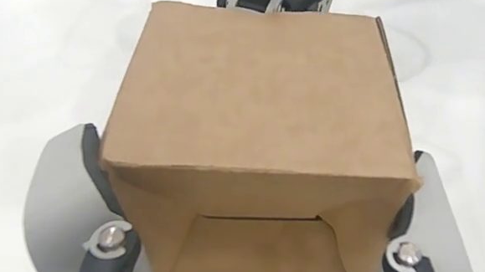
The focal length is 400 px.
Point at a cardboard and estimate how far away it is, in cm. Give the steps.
Location: (260, 156)
Edges: (102, 147), (416, 169)
Size in the image = sqrt((416 - 102)**2 + (169 - 147)**2) = 315 px
Real size ~ 7.5 cm
Distance from the camera = focal length * real size / size in the image = 400 * 7.5 / 315 = 9.5 cm
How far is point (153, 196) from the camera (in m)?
0.104
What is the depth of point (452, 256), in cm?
9.0
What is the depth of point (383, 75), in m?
0.116
